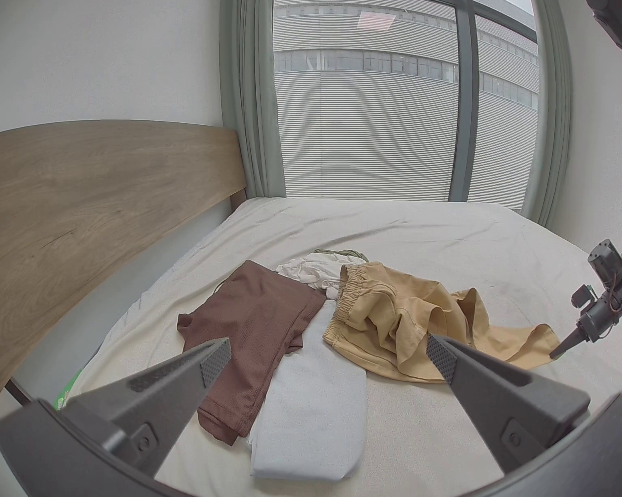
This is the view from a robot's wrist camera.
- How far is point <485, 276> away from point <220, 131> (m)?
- Best guess: 1.367 m.
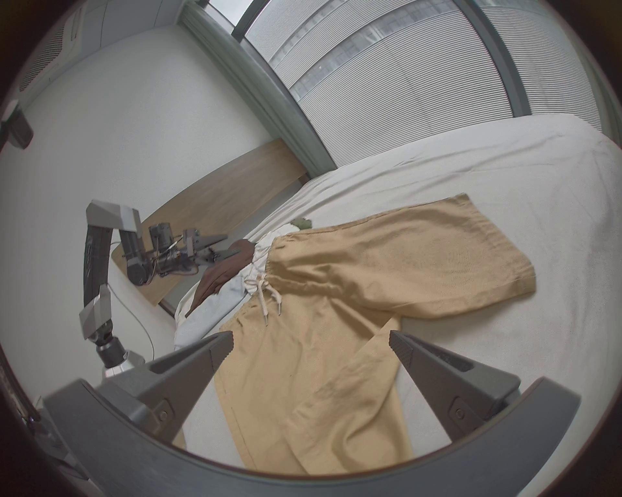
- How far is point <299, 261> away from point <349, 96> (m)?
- Best guess: 1.239 m.
